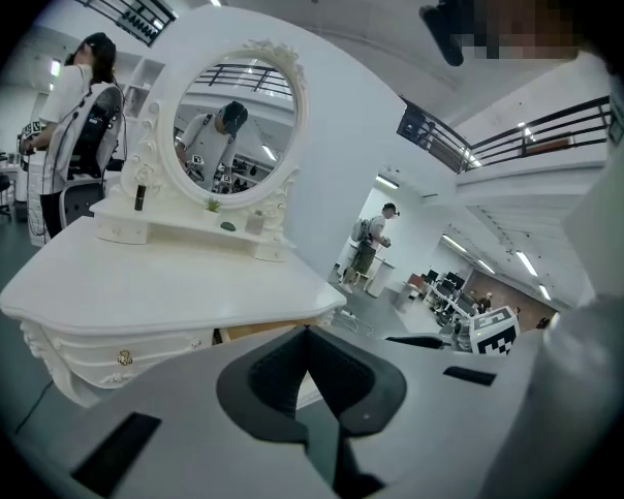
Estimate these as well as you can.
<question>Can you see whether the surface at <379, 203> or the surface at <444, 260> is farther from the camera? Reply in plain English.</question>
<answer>The surface at <444, 260> is deeper.</answer>
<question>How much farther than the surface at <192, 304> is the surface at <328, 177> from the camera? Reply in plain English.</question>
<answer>by 0.599 m</answer>
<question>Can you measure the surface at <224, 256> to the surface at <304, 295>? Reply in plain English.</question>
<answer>0.314 m or so.</answer>
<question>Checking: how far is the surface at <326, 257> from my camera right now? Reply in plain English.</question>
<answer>It's about 1.026 m away.</answer>
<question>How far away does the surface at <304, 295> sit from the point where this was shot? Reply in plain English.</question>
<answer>Estimated at 0.513 m.</answer>
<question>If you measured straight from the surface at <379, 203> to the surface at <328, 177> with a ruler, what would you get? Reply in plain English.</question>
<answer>It's about 3.004 m.</answer>
